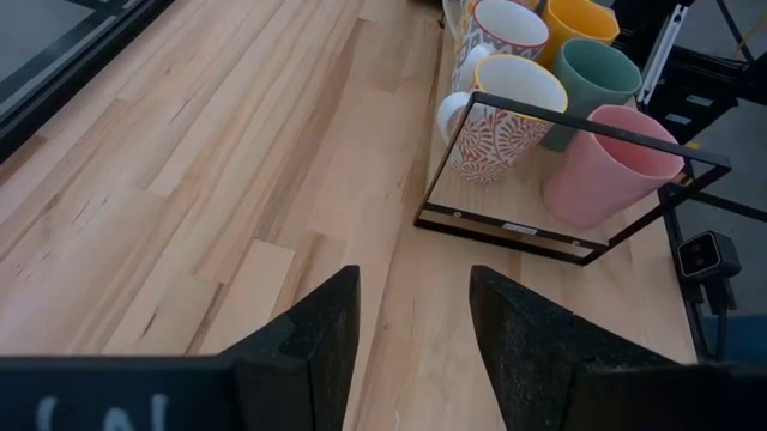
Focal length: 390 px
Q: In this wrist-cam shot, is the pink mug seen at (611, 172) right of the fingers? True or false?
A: true
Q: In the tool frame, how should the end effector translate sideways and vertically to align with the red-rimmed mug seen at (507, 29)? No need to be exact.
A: 11cm right, then 10cm up
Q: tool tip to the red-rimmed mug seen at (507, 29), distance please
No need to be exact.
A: around 37cm
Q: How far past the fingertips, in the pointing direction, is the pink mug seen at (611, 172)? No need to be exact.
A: around 23cm
